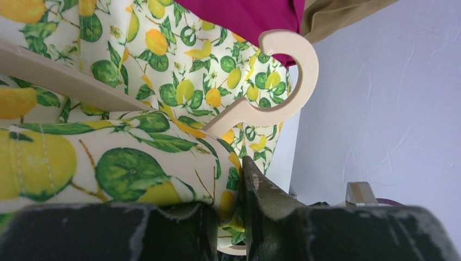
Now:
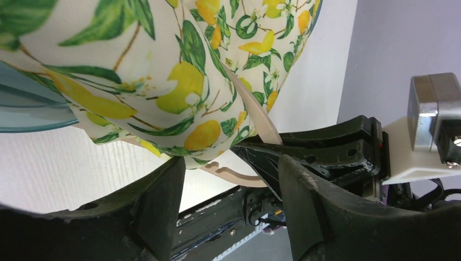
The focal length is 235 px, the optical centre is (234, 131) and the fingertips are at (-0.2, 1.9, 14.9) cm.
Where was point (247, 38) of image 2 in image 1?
[250, 140]
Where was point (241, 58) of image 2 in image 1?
[251, 154]
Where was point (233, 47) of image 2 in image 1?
[247, 146]
